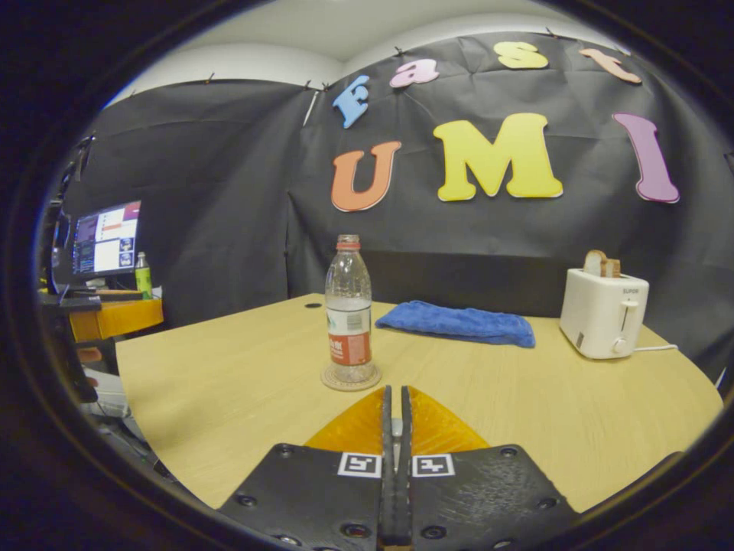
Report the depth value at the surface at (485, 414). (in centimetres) Roughly 21.9 centimetres
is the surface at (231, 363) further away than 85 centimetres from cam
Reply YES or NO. NO
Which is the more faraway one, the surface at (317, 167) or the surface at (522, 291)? The surface at (317, 167)
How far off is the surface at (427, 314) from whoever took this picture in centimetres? Roughly 58.4 centimetres
